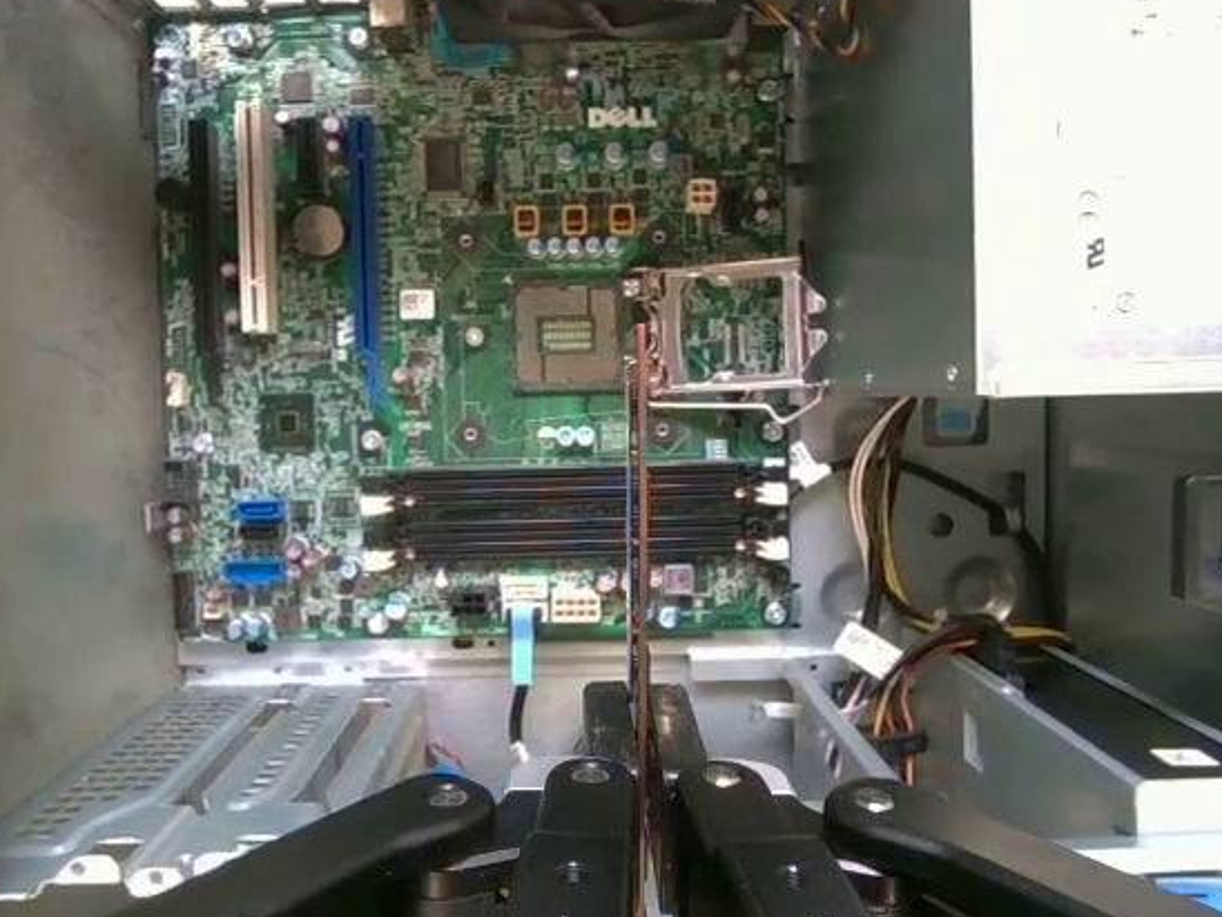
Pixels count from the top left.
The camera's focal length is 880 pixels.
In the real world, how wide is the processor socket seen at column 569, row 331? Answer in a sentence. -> I'd put it at 1.6 in.
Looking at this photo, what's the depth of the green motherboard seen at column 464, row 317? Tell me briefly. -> 13.6 in, roughly.
